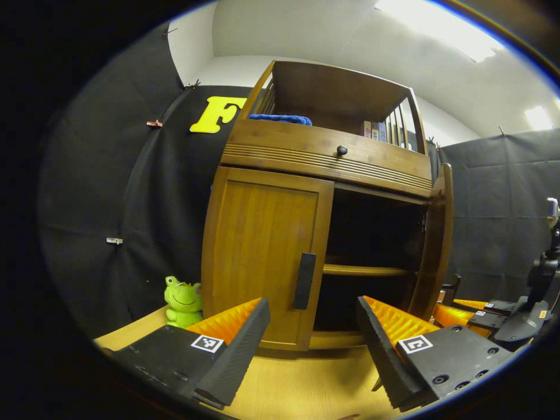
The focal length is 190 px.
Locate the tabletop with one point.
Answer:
(303,385)

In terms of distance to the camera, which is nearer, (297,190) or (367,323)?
(367,323)

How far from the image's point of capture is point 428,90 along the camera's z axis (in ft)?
3.455

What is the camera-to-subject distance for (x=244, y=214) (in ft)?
1.407

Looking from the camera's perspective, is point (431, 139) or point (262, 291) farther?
point (431, 139)

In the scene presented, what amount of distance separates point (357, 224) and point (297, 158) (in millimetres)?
483

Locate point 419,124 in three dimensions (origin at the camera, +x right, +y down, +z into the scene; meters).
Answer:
(0.468, -0.350, 0.450)

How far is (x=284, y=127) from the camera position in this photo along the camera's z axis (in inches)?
17.66

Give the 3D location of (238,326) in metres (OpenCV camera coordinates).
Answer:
(-0.032, 0.087, 0.101)

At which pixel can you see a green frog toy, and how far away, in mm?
[182,302], 497 mm

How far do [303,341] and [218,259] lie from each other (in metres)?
0.343

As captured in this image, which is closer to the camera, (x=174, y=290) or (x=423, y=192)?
(x=423, y=192)

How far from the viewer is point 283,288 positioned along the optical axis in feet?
1.346

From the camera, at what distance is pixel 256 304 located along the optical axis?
13.8cm

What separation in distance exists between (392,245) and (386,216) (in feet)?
0.477

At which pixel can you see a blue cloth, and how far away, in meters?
(281,119), 0.495 meters

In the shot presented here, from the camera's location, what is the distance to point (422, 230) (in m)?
0.417

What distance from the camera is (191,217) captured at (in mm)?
911

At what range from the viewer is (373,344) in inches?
2.91

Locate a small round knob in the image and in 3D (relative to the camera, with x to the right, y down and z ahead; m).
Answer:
(342,150), at (0.145, -0.166, 0.412)

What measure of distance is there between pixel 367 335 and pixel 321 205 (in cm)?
35.3
